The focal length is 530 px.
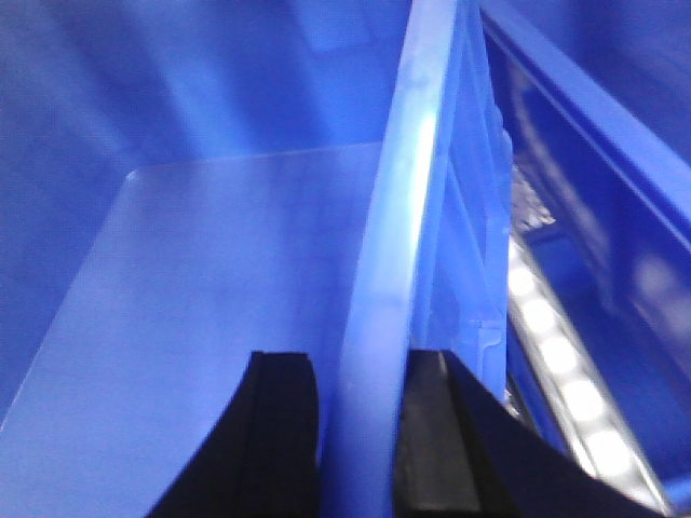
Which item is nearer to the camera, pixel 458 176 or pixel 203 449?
pixel 203 449

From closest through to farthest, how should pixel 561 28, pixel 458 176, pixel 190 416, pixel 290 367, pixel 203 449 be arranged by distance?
pixel 203 449, pixel 290 367, pixel 458 176, pixel 190 416, pixel 561 28

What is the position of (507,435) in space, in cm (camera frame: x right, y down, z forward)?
(2.4, 2.9, 8.2)

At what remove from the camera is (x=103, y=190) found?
398 mm

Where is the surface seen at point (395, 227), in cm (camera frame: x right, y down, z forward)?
(1.0, -0.3, 11.6)

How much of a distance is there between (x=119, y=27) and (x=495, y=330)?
0.302 meters

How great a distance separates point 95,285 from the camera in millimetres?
374

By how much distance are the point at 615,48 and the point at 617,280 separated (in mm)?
352

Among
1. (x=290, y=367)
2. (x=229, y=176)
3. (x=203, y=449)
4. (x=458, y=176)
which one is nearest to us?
(x=203, y=449)

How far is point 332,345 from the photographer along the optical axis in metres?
0.330

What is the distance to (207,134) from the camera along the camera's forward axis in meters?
0.385

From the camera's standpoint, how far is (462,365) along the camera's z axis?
0.362ft

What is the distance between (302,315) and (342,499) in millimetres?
225

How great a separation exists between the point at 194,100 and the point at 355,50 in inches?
5.07

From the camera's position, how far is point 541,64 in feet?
1.020

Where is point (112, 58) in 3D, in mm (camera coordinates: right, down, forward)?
(-161, -127, 373)

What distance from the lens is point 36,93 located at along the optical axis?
1.209ft

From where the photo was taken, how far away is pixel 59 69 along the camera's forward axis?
0.366m

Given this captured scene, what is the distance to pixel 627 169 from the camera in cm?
24.3

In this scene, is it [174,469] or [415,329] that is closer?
[415,329]

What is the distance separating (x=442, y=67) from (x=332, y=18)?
0.203m

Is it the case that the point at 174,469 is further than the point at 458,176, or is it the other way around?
the point at 174,469

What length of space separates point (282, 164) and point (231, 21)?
0.315 ft
